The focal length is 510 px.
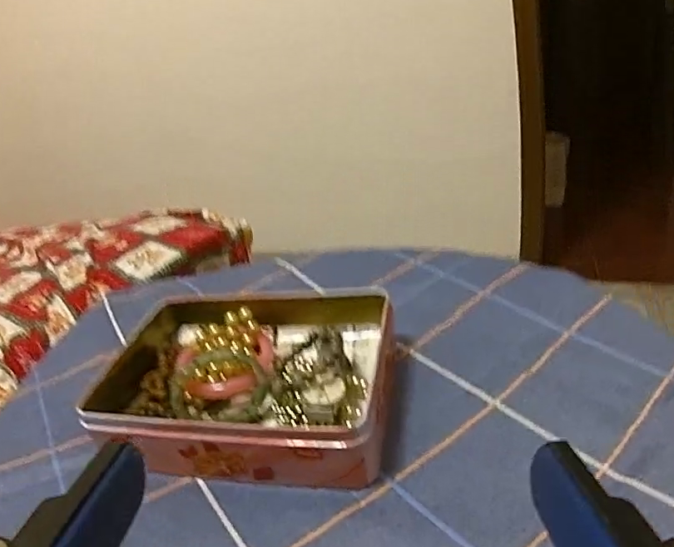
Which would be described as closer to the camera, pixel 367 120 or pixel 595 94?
pixel 367 120

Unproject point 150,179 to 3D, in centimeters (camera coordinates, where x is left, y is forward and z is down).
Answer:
(67.6, 174.9, -35.0)

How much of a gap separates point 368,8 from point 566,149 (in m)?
1.184

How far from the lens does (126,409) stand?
359 millimetres

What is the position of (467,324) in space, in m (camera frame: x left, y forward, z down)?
(-0.105, 0.400, 0.040)

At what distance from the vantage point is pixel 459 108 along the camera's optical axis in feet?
4.488

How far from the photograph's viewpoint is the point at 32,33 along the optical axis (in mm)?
1568

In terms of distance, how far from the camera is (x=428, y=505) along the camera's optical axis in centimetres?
25.7

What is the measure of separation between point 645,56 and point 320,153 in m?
2.182

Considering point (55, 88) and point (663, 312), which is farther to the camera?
point (55, 88)

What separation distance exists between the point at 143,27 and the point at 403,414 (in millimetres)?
1624

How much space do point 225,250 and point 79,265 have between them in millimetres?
218

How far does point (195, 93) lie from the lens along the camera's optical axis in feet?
5.074

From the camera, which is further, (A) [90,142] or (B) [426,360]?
(A) [90,142]

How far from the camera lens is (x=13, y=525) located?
260 mm

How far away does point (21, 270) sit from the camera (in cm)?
66.4

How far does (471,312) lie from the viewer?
0.409m
